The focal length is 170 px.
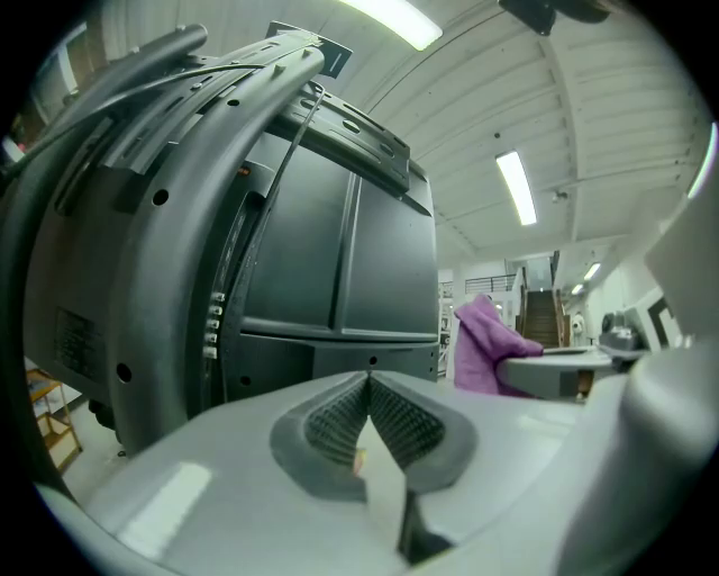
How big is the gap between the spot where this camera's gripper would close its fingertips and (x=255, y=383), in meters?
0.15

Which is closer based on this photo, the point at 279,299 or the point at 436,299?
the point at 279,299

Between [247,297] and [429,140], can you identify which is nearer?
[247,297]

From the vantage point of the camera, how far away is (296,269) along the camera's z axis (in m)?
0.22

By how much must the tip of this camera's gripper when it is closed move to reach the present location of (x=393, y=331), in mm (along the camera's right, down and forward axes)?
(48, 25, 189)

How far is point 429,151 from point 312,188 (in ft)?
6.38

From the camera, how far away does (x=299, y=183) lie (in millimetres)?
235

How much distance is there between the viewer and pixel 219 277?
0.15m

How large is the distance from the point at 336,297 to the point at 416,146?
2.00 meters

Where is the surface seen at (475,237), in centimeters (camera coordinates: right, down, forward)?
(225.6, -100.3, 296.2)

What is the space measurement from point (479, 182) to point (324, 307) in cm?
249.7

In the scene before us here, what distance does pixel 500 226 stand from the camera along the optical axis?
2407mm

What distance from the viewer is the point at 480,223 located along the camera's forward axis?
2484 mm

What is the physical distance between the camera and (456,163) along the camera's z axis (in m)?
1.52

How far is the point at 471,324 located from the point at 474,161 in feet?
7.30

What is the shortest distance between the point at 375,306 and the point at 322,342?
10.8 cm

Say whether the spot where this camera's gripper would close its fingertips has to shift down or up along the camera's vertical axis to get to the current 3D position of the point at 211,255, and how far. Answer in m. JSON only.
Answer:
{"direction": "up", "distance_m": 0.088}

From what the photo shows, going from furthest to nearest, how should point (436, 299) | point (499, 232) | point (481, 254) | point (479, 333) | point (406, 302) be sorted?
point (481, 254), point (499, 232), point (436, 299), point (406, 302), point (479, 333)

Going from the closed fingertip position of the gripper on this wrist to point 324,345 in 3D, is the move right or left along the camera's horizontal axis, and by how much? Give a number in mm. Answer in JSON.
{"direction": "left", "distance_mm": 58}

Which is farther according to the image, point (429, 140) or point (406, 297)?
point (429, 140)

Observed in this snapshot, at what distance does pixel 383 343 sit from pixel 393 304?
7.4cm

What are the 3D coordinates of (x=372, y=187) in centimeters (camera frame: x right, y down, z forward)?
(2.0, -21.0, 32.4)

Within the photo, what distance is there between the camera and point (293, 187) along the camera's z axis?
0.23 m

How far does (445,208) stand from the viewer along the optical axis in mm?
2345

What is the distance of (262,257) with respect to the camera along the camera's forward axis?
0.20 m

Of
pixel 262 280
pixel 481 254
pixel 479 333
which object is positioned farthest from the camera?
pixel 481 254

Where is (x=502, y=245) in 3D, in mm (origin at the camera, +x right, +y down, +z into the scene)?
(2895, -877, 2883)
